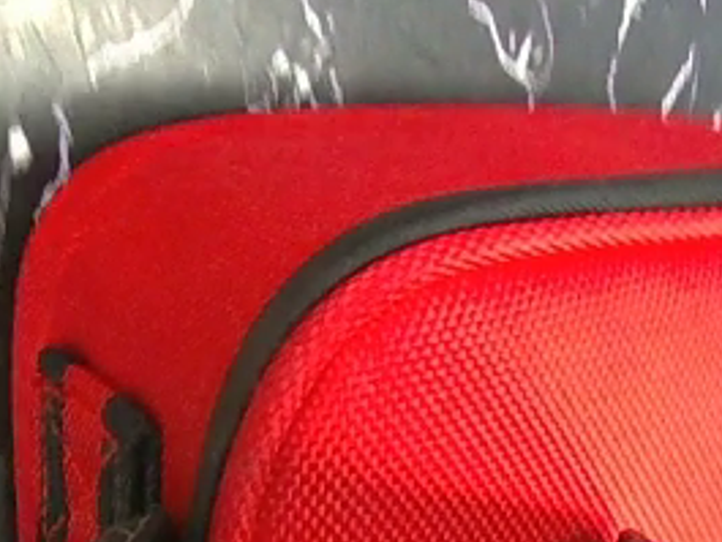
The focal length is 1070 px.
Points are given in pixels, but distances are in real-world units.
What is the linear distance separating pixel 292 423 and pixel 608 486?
2.00 inches

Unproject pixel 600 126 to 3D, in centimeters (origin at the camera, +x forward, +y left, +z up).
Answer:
(20.6, -4.6, 2.7)

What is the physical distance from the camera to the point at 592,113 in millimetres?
241

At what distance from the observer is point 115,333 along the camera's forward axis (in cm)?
15.7

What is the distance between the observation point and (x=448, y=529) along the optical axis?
0.427ft

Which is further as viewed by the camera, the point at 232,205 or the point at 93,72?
the point at 93,72

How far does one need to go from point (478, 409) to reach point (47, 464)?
0.08 m

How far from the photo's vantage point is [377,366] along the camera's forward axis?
122mm

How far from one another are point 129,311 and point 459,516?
2.23 inches

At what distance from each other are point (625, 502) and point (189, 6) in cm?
12.0

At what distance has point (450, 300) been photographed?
0.412 ft

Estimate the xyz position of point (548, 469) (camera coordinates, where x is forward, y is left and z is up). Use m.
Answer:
(0.137, -0.025, -0.026)

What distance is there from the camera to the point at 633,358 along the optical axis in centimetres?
14.3

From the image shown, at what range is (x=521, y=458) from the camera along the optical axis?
0.441ft

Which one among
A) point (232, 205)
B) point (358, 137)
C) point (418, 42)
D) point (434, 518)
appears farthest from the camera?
point (418, 42)

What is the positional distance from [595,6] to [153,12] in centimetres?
10.8

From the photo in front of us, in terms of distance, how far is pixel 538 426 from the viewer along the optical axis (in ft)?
0.44

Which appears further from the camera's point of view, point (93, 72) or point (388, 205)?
point (93, 72)

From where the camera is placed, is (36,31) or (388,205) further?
(36,31)

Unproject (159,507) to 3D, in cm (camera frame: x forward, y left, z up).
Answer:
(13.8, 2.6, -3.1)

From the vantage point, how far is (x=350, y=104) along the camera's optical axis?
22.7cm

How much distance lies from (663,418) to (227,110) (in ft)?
0.35

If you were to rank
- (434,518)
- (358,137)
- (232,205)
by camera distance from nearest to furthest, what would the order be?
(434,518)
(232,205)
(358,137)
